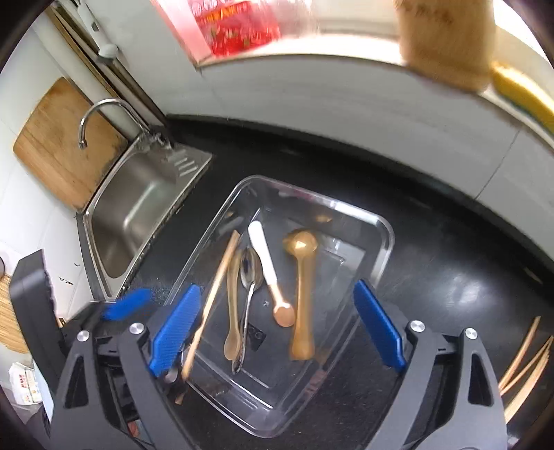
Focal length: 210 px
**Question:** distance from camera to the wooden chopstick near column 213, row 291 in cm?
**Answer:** 24.4

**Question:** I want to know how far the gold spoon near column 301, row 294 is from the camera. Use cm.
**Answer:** 23.3

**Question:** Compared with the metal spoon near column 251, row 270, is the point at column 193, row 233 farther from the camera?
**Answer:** yes

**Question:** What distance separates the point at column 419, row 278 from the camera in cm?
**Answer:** 20.4

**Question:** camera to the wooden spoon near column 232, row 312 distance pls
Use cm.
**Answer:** 24.9

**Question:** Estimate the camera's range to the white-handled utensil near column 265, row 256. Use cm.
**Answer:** 25.7

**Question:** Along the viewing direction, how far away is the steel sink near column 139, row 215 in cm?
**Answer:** 67.0

